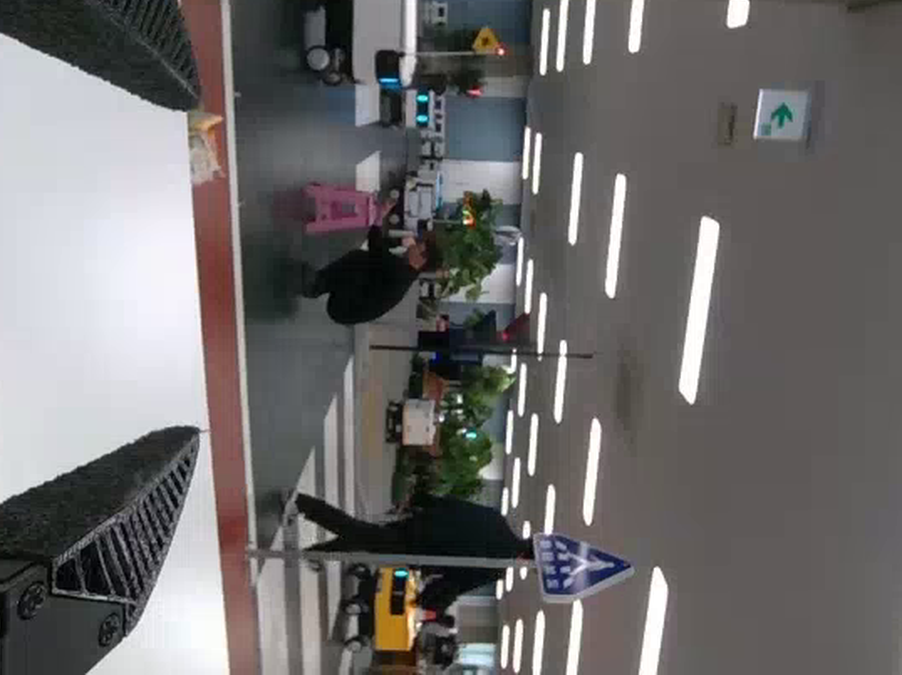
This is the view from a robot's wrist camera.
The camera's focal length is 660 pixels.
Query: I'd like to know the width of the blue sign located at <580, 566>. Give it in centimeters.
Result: Around 48.3 centimeters.
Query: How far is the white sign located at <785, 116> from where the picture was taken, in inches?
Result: Around 118.9 inches.
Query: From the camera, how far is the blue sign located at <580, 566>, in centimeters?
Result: Around 340.9 centimeters.
